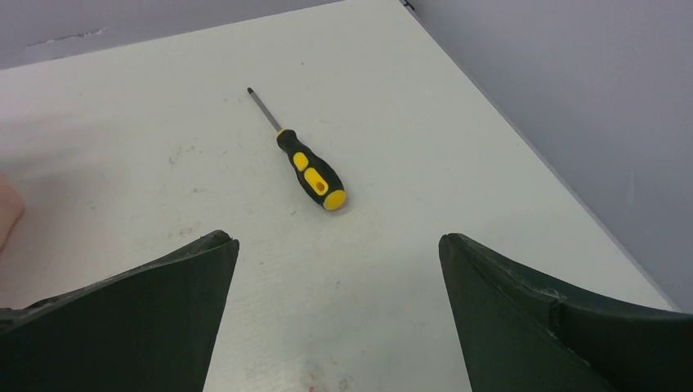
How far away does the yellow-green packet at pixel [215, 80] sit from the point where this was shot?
No yellow-green packet in view, so I can't say.
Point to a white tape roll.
This photo doesn't show any white tape roll.
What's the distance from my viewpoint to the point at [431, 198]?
31.5 centimeters
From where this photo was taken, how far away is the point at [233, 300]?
26.6 centimeters
